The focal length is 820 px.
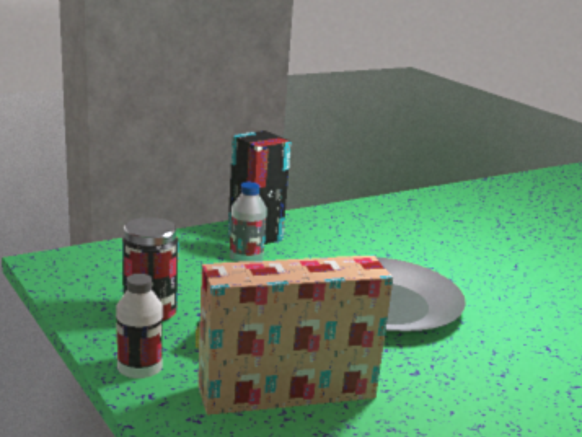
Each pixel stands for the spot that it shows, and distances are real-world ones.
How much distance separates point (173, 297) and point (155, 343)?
0.482ft

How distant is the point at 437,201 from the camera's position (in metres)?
1.717

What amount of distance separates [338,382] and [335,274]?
14.2cm

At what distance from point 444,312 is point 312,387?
322 millimetres

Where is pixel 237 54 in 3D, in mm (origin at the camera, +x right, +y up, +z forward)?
(-162, 490, 2489)

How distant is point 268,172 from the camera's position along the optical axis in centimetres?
138.8

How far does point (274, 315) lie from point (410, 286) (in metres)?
0.438

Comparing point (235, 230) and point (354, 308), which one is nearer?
point (354, 308)

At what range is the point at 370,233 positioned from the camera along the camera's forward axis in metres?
1.525

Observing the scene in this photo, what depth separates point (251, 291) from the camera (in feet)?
2.995

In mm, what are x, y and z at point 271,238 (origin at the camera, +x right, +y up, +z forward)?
(-35, -36, 1446)

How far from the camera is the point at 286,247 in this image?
1.440 meters

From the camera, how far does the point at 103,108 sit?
2.315 m

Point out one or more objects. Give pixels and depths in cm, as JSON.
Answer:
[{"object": "jar", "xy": [152, 258], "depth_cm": 111.0}, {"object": "bottle", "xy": [248, 225], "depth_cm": 133.8}, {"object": "box", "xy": [264, 170], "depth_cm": 138.2}]

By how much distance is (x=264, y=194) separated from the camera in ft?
4.597

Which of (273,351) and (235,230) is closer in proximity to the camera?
(273,351)

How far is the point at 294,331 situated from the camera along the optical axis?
3.114ft
